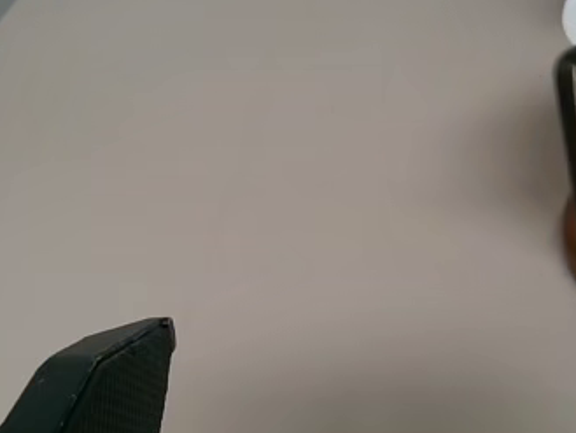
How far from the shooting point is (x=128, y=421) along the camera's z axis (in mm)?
84

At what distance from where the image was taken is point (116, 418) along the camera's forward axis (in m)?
0.08

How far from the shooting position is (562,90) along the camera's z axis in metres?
0.22

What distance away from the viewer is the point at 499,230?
12.61 inches

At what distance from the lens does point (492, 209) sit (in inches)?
12.95
